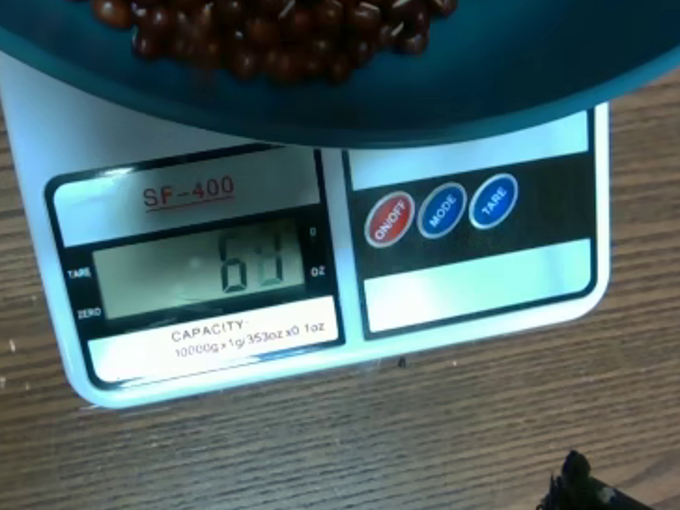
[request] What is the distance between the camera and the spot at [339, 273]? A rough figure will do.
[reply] Somewhere near 16 cm.
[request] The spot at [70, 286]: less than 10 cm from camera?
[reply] no
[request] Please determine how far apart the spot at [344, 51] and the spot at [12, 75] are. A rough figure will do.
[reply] approx 8 cm
